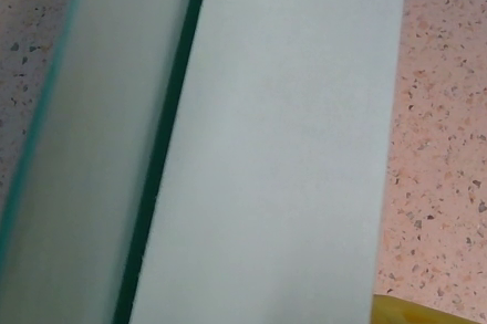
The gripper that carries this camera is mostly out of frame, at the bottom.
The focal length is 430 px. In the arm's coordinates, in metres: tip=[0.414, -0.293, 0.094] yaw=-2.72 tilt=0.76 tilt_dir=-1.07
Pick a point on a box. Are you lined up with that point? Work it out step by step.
Box: at (275, 169)
Spot straight below the gripper: (236, 315)
Gap right in the picture ≈ 0.008 m
Gap up in the picture ≈ 0.026 m
Picture right, in the arm's axes = (cos(yaw), sin(yaw)) = (cos(-2.72), sin(-2.72)) = (-0.912, -0.409)
Picture up, in the arm's axes = (-sin(yaw), cos(yaw)) = (0.409, -0.912)
Move = gap right * picture right + gap up * picture up = 0.008 * (-0.912, -0.409) + 0.026 * (0.409, -0.912) = (0.003, -0.027) m
Goal = tip + move = (0.414, -0.293) + (0.003, -0.027) = (0.417, -0.320) m
Distance to move = sqrt(0.003^2 + (-0.027)^2) = 0.027 m
Lined up (within 0.02 m)? 0.027 >= 0.02, so no
